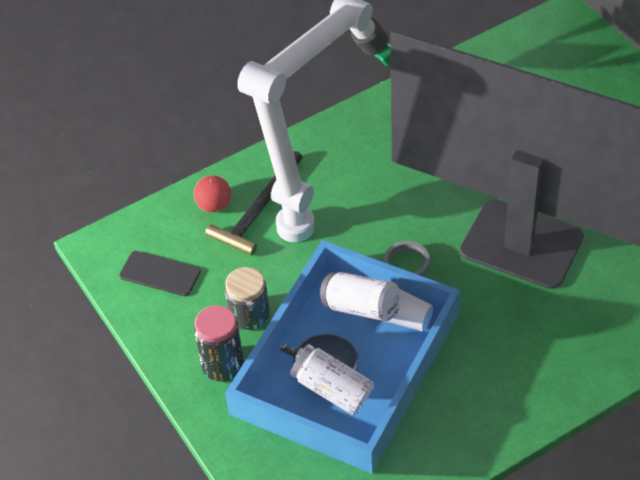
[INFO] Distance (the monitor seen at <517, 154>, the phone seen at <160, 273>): 77 cm
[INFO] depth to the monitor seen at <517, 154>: 276 cm
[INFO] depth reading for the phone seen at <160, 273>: 296 cm
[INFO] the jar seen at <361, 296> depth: 274 cm
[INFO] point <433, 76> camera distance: 273 cm
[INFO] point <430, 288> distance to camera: 284 cm
